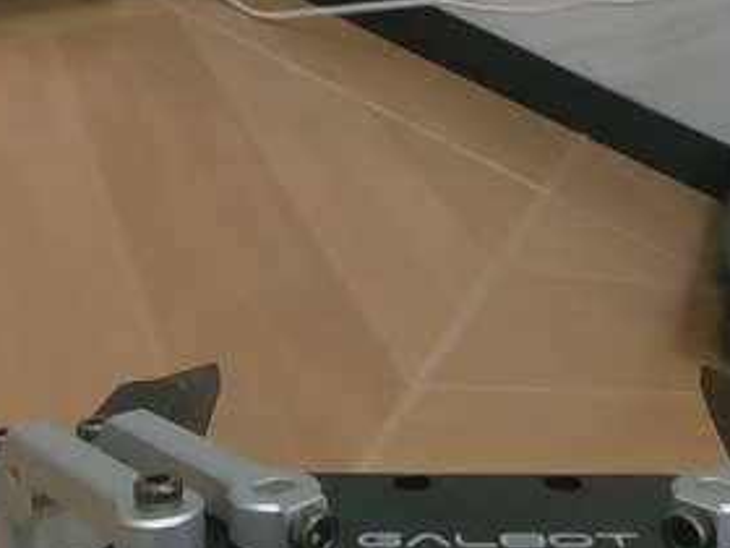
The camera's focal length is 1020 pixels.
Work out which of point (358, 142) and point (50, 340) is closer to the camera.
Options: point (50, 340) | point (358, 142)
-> point (50, 340)
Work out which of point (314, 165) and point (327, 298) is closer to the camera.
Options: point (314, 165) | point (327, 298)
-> point (327, 298)
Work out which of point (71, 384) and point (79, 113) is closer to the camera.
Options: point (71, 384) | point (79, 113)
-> point (71, 384)
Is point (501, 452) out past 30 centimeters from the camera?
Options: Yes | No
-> Yes
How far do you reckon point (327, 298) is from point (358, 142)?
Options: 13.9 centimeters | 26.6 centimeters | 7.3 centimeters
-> 26.6 centimeters
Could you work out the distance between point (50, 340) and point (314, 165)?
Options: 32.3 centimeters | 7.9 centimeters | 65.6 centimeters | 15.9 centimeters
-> 32.3 centimeters
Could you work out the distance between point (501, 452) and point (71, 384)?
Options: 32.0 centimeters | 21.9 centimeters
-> 21.9 centimeters
